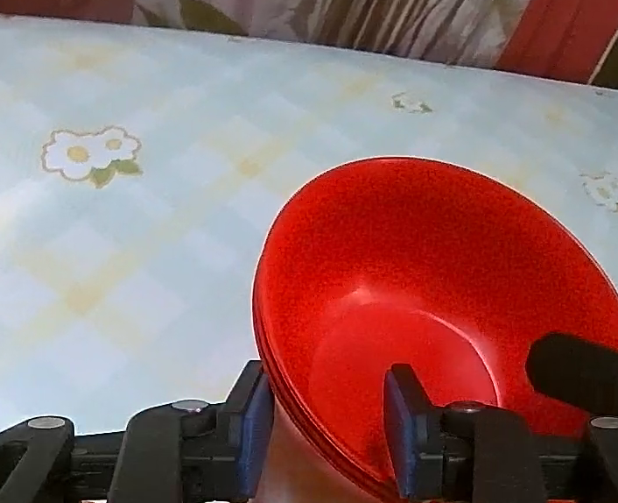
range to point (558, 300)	20.5 centimeters
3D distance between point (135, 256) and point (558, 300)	16.0 centimeters
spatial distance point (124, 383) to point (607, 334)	16.1 centimeters
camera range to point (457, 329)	22.1 centimeters
